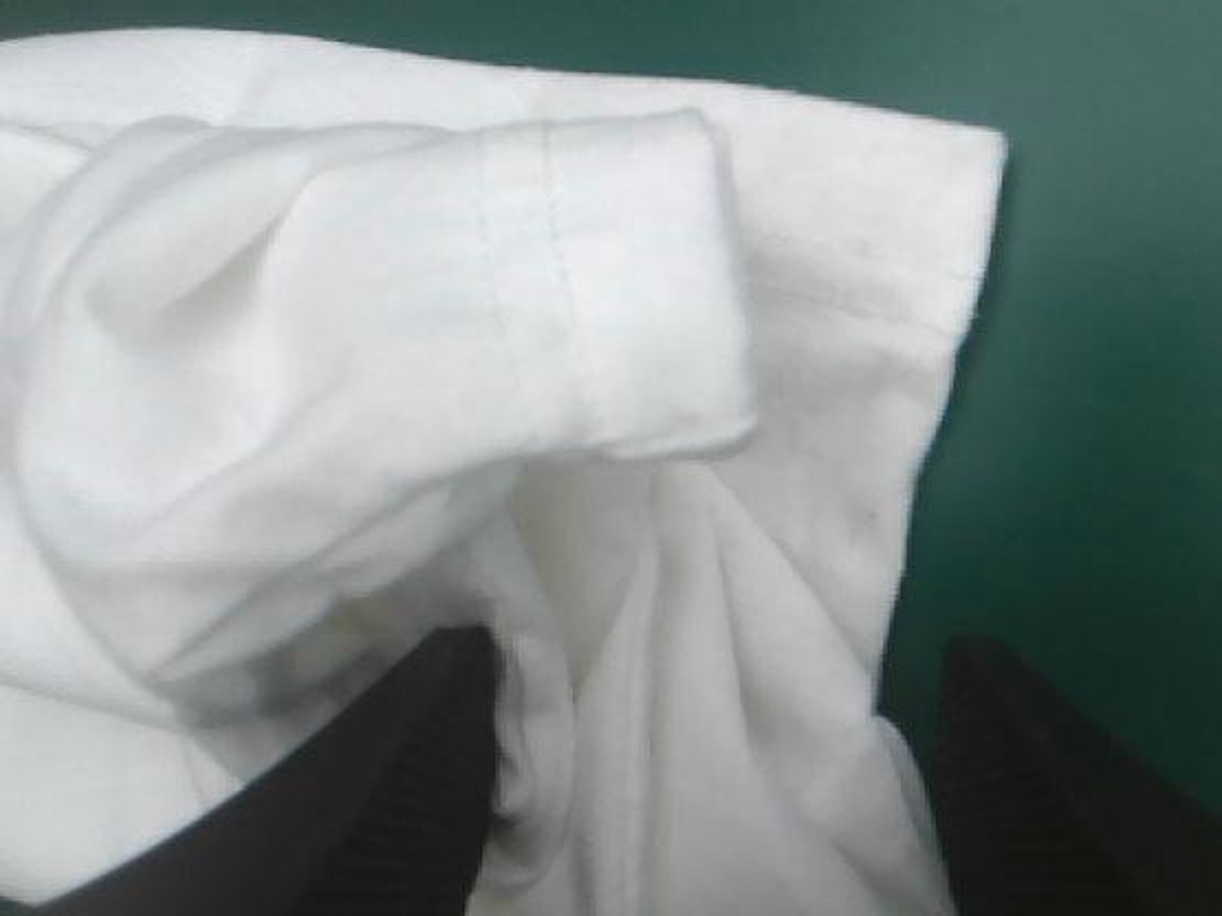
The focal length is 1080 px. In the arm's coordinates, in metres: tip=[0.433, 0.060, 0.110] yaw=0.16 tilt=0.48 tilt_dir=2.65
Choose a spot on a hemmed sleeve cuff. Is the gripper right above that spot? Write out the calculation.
Hemmed sleeve cuff: pixel (619, 278)
Spot straight below the gripper: (740, 688)
Offset right in the image ≈ -0.002 m
Offset up in the image ≈ 0.047 m
Image right, in the arm's axes = (cos(yaw), sin(yaw)) = (cos(0.16), sin(0.16)) = (0.987, 0.159)
Image up, in the arm's axes = (-sin(yaw), cos(yaw)) = (-0.159, 0.987)
Move = offset right × image right + offset up × image up = -0.002 × (0.987, 0.159) + 0.047 × (-0.159, 0.987) = (-0.009, 0.046) m
Target = tip + move = (0.433, 0.060) + (-0.009, 0.046) = (0.424, 0.106) m
Length of the move = √((-0.009)² + 0.046²) = 0.047 m
Lined up (within 0.02 m)? 0.047 ≥ 0.02, so no
